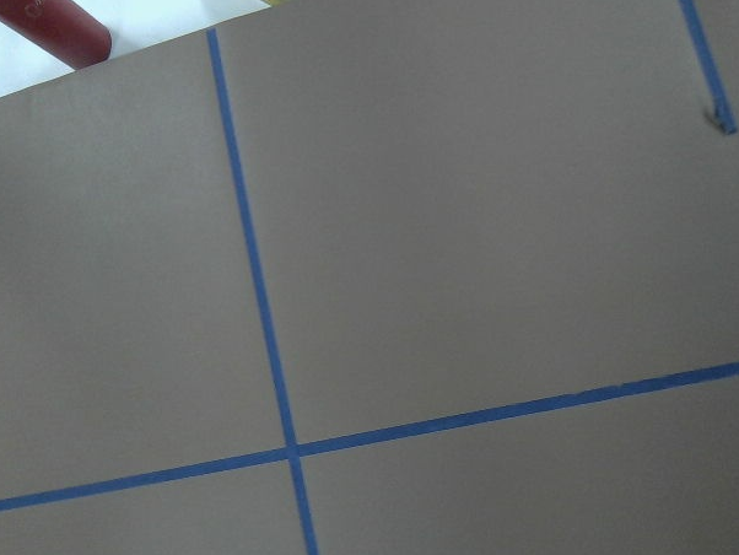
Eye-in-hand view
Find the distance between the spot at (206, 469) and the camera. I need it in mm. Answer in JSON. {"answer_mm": 490}
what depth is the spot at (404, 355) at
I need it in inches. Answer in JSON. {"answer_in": 18.3}
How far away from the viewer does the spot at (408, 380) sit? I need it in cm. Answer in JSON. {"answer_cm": 46.3}
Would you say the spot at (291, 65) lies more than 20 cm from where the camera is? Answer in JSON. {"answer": true}
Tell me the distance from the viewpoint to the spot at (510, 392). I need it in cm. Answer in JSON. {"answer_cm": 44.6}
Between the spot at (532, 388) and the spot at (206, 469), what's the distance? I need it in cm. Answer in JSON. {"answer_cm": 28.2}
